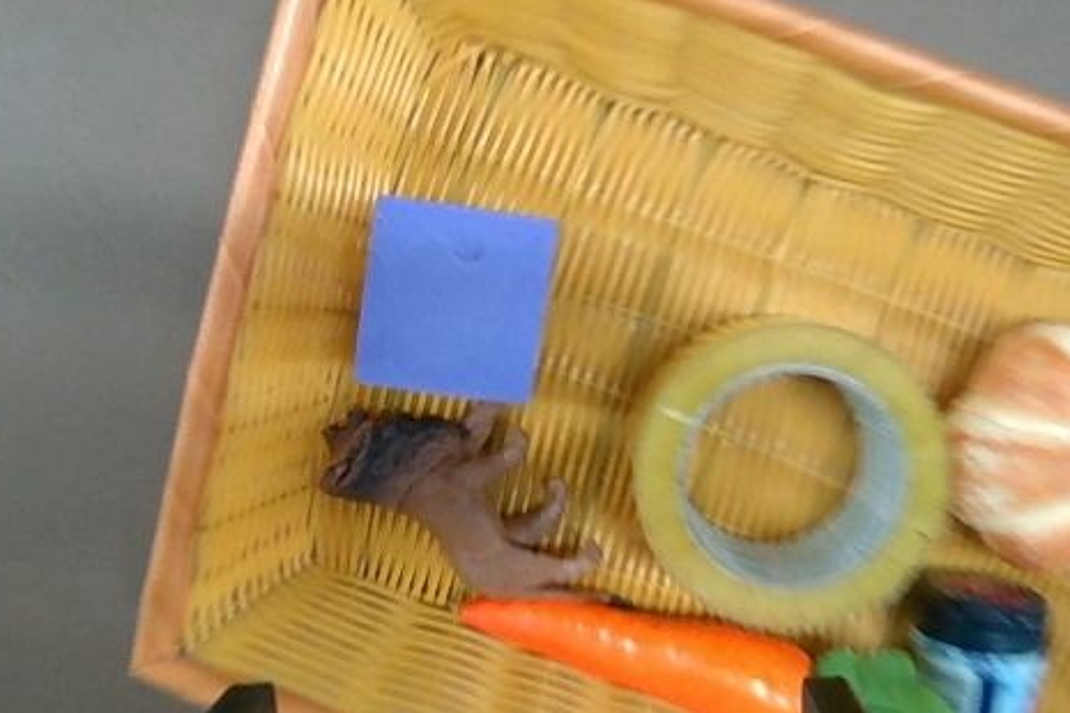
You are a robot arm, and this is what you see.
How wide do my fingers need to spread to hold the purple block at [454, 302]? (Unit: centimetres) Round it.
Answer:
The width of the purple block at [454, 302] is 6 cm.
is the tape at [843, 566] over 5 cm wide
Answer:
Yes.
